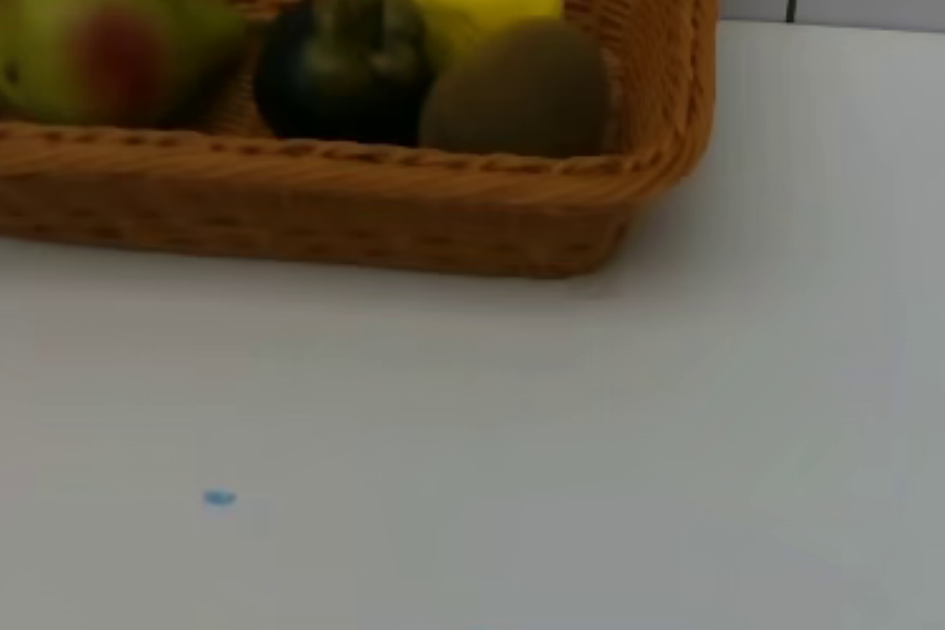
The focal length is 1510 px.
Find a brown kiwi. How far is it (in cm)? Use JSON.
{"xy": [525, 94], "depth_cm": 55.6}
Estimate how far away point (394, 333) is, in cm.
56.8
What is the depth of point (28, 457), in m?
0.518
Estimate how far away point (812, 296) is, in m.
0.595
